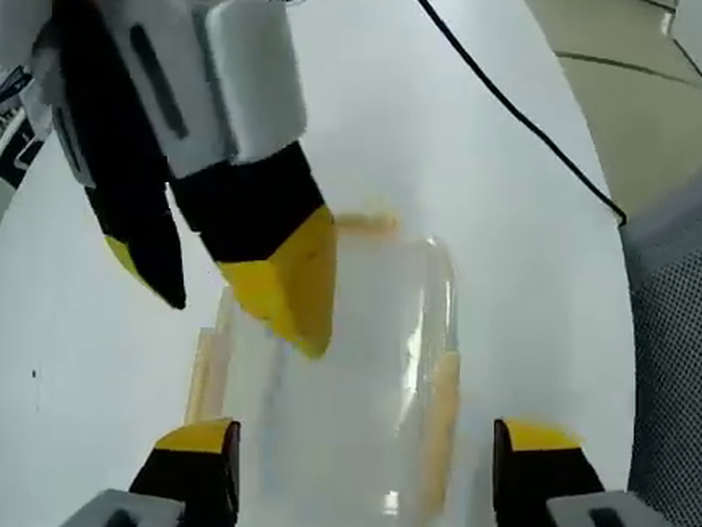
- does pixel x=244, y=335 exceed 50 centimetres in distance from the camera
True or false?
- false
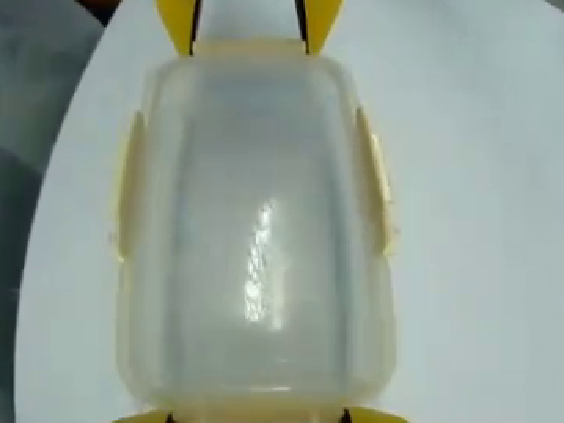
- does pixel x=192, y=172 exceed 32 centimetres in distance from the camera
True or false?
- false
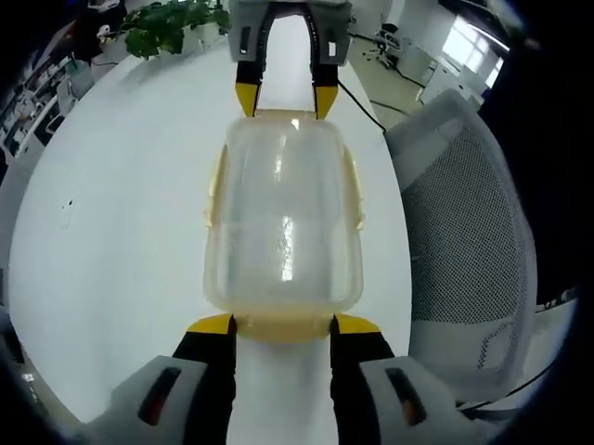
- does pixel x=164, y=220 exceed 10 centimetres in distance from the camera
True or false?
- true
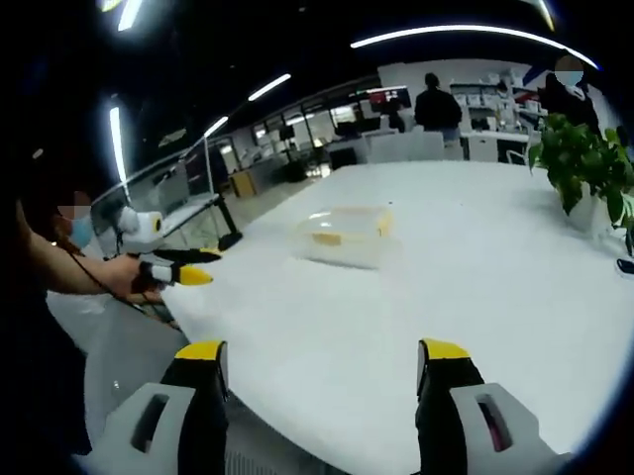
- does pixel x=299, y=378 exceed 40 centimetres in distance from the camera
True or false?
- false
